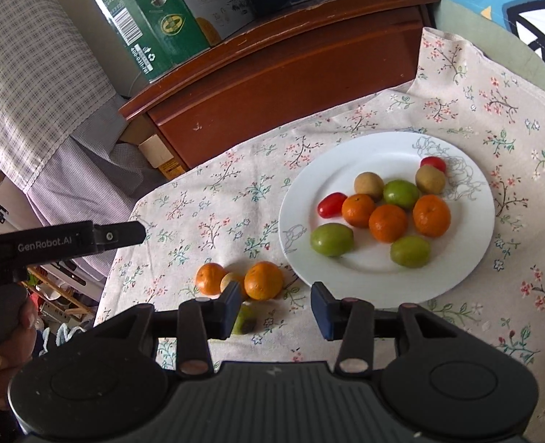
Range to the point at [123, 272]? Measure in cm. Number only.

35.9

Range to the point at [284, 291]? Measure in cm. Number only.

23.2

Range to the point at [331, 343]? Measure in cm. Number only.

18.4

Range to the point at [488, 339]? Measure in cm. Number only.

12.8

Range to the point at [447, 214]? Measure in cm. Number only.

17.6

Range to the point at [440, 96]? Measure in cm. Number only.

29.2

